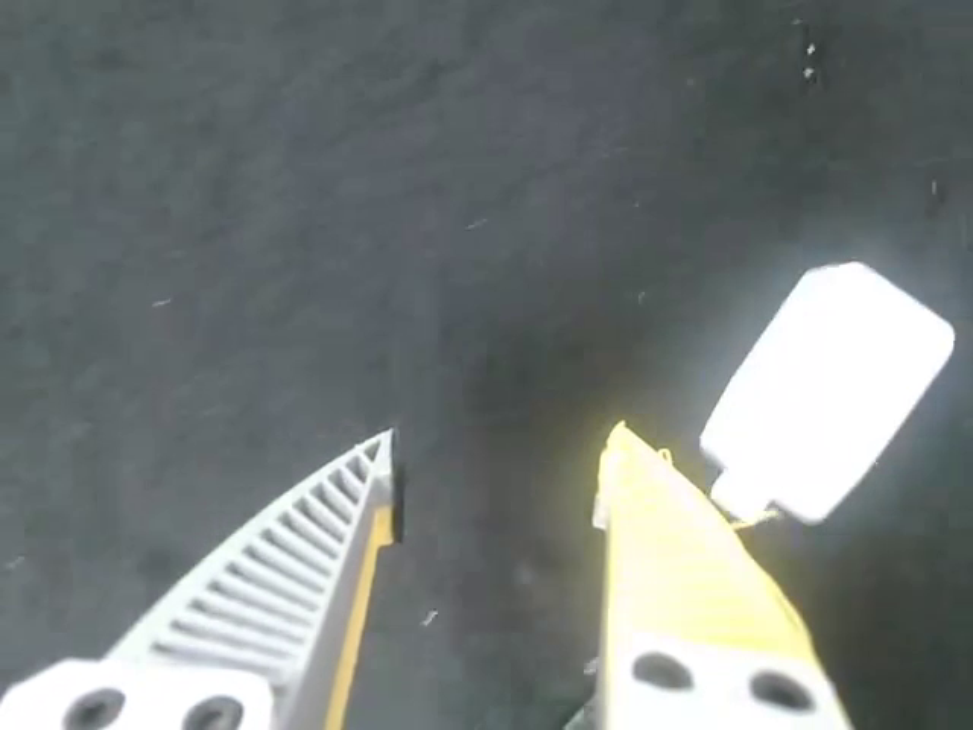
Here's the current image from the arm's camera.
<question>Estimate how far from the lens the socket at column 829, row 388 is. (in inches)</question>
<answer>6.0in</answer>
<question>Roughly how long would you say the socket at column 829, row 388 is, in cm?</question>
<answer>6.3cm</answer>
